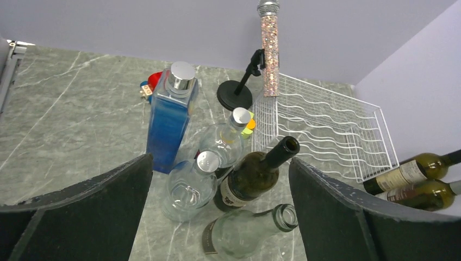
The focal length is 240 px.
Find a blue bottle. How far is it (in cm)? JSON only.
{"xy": [176, 88], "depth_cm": 31.8}
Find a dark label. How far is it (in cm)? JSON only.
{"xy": [207, 243], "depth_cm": 45.0}
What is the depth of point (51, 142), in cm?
50.0
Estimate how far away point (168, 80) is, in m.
0.317
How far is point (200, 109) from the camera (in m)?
0.674
